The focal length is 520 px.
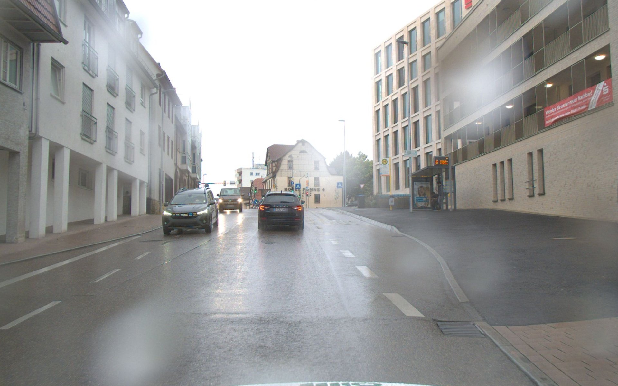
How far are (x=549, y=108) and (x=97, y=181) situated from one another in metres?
21.5

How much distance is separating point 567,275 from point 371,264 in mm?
3836

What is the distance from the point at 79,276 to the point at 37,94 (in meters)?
9.56

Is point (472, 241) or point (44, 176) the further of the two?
point (44, 176)

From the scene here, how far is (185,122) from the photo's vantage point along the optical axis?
47027 mm

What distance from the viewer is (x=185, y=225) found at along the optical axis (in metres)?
19.4

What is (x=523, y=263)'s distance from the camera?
10555 mm

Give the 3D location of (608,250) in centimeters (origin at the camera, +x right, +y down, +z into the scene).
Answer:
(653, 128, 1151)

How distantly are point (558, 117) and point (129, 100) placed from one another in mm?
21784

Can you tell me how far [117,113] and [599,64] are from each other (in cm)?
2304

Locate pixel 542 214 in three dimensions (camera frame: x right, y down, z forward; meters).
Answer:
(10.58, 1.09, 24.06)

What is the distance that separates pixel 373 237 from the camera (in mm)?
17412

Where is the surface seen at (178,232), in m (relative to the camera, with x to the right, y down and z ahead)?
(-5.23, 1.56, 20.01)

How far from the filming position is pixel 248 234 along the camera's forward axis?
1786cm

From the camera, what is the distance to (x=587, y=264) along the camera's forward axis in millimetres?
9977

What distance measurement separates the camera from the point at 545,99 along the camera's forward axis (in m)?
25.5

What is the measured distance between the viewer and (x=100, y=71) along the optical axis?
76.4 ft

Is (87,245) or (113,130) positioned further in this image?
(113,130)

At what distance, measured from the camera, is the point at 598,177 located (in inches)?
840

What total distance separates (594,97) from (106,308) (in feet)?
70.1

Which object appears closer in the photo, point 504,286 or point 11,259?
point 504,286

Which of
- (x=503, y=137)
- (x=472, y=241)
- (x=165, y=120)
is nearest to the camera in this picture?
(x=472, y=241)

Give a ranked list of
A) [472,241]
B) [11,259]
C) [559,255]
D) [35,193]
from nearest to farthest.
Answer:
1. [559,255]
2. [11,259]
3. [472,241]
4. [35,193]
